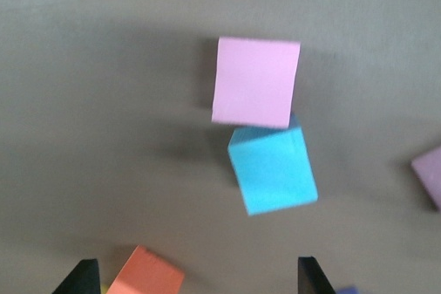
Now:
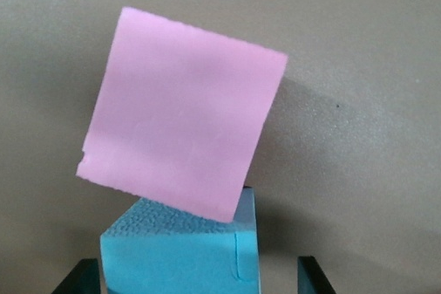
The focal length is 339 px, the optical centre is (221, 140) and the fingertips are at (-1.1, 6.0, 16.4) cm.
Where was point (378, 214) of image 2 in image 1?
[369, 112]
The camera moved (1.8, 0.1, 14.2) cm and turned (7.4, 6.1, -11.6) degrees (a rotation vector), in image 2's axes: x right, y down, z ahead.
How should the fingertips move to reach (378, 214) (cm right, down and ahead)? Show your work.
Match in image 1: (369, 112)
Lens distortion: small
Without the rotation = (369, 112) rotated by (-7.4, -6.1, 11.6) degrees = (326, 182)
Shift in x = 326 − 378 = -52 px
Pixels from centre = 326 − 221 = 105 px
Depth = (focal length × move right − pixels from centre × move ahead) / shift = (339 × 1.8 − 105 × 14.2) / (-52) = (610.2 − 1491) / (-52) = -880.8 / (-52) = 16.9 cm
Right of the camera = (x − centre x) × depth / focal length = (378 − 221) × 16.9 / 339 = 7.8 cm
Down from the camera = (y − centre y) × depth / focal length = (214 − 140) × 16.9 / 339 = 3.7 cm
Offset = (right, down, depth) − fingertips = (7.8, 3.7, 16.9) − (-1.1, 6.0, 16.4) = (8.9, -2.3, 0.5) cm
If I closed now, would that point be between the fingertips? no
